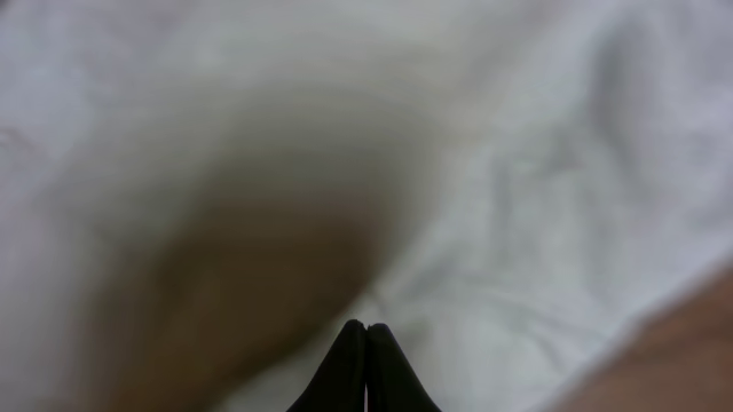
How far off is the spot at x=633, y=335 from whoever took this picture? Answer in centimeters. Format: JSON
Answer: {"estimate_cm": 19}
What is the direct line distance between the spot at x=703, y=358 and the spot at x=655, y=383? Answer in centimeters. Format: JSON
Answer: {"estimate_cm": 3}
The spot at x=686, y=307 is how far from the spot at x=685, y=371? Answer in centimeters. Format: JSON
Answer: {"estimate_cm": 3}
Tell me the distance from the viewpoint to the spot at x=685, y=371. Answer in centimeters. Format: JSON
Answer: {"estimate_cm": 19}
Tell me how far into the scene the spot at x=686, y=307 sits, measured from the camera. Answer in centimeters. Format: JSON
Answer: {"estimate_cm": 19}
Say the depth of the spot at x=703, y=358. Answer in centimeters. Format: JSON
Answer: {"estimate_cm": 19}
